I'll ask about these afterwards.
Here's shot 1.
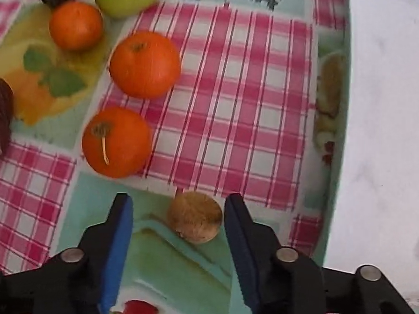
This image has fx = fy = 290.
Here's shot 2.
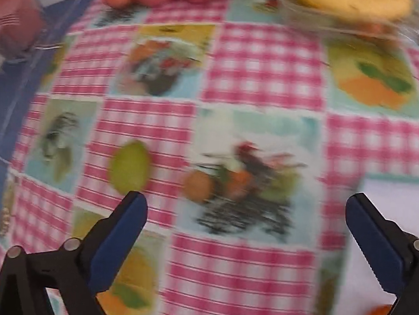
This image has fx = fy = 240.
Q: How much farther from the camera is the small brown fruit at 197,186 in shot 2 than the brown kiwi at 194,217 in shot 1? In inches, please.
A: 2.4
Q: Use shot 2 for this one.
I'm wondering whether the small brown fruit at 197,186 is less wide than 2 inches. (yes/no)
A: yes
